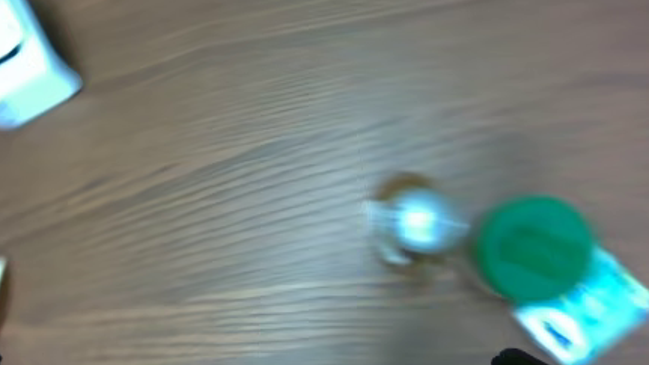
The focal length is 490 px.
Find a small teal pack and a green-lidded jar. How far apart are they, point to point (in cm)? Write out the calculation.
Small teal pack: at (577, 323), depth ≈ 32.3 cm
Green-lidded jar: at (533, 246), depth ≈ 28.5 cm
Offset across the image ≈ 7.6 cm
Depth offset = 32.3 - 28.5 = 3.8 cm
Distance = sqrt(offset across the image^2 + depth offset^2) = sqrt(7.6^2 + 3.8^2) = 8.5 cm
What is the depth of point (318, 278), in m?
0.394
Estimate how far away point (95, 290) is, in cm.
43.9
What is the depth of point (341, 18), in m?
0.417
